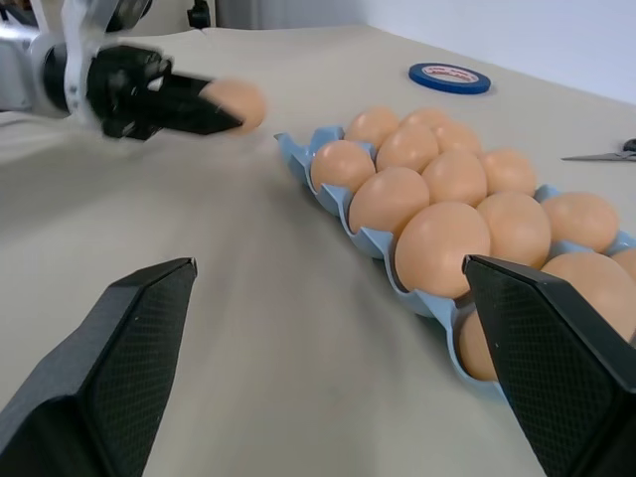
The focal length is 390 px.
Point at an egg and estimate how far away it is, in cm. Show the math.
Pixel: (449, 231)
Opposite edges: (419, 289), (466, 204)
Span in the image = √((466 - 419)² + (289 - 204)²) = 97 px
Physical span ≈ 5.0 cm
Distance = focal length · physical span / span in the image = 390 · 5.0 / 97 = 20.1 cm
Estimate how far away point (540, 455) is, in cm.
7.1
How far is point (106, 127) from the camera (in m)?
0.278
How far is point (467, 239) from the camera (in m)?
0.187
